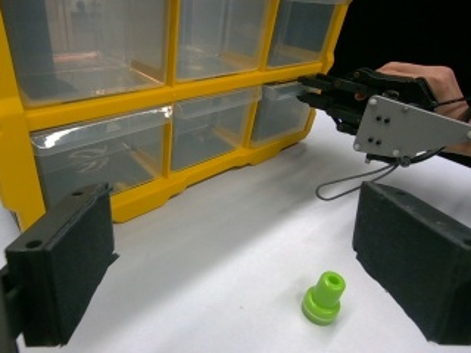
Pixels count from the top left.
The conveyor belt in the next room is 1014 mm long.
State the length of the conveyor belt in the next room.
The conveyor belt in the next room is 1014 mm long.
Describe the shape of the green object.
Stepped cylinder, wider at the base
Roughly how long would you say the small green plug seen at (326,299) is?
I'd say 4.1 centimeters.
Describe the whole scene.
A storage unit with a yellow frame and see-through drawers stands on a white surface, with a small green object in front of it. On the right, a hand is near a black and metallic device with a cable, which reaches toward one of the drawers. Two dark gripper jaws frame the view at the left and right edges.
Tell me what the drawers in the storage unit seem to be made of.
Clear plastic
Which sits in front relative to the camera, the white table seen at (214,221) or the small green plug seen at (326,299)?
Pretty sure it's the small green plug.
